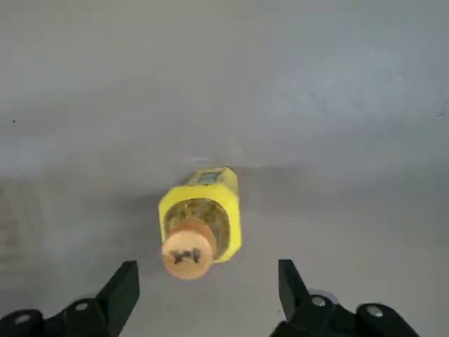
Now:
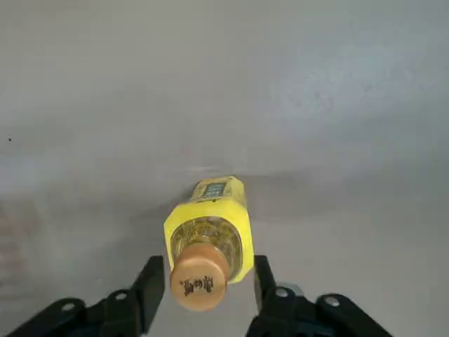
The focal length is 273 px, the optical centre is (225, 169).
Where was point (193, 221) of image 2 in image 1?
[186, 202]
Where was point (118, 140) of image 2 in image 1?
[119, 128]
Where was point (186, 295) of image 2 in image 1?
[175, 263]
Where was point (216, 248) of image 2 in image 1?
[206, 225]
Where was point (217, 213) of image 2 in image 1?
[209, 195]
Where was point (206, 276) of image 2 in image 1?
[195, 248]
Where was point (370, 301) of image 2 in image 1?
[352, 295]
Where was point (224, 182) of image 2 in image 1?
[218, 172]
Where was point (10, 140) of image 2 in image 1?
[13, 122]
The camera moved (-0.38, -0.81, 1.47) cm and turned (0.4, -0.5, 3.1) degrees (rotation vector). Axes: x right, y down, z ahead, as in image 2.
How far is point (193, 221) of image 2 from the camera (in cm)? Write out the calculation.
In image 1: (186, 202)
Lens distortion: small
With the camera's turn undone = (186, 202) rotated by (-0.4, 0.5, -3.1) degrees = (190, 206)
Parallax in y = 206 − 221 = -15 px
Pixels from centre = 206 − 169 = 37 px
Depth = (focal length × move down − pixels from centre × move ahead) / parallax = (273 × (-0.81) − 37 × 1.47) / (-15) = (-221.13 − 54.39) / (-15) = -275.52 / (-15) = 18.4 cm
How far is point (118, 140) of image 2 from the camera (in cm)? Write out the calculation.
In image 1: (119, 128)
Lens distortion: small
With the camera's turn undone = (119, 128) rotated by (-0.4, 0.5, -3.1) degrees = (120, 136)
Parallax in y = 136 − 140 = -4 px, too small to triangulate
Depth ≈ 35.2 cm
